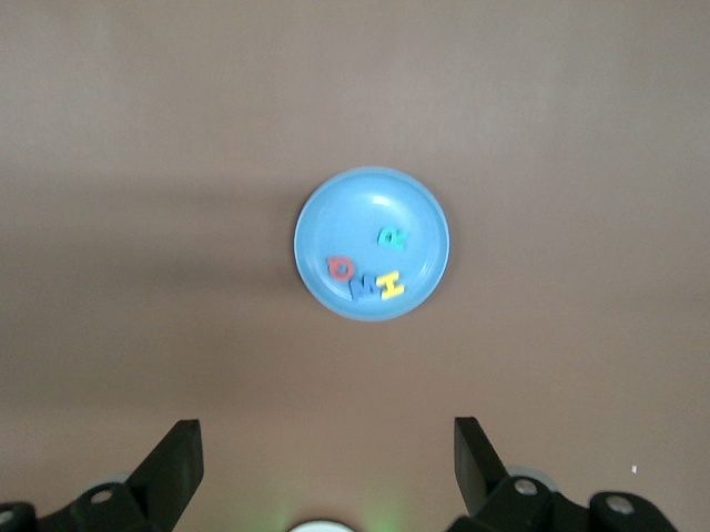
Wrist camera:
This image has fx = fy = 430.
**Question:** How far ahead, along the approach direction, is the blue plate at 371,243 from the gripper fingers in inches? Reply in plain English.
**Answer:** 16.2 inches forward.

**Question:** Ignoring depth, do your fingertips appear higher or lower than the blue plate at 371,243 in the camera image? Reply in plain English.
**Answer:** The fingertips are lower in the camera image.

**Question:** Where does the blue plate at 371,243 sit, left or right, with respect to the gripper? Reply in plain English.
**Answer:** From what I can see, right.

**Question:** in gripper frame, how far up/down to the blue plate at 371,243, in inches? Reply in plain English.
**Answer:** It's 1.8 inches up.

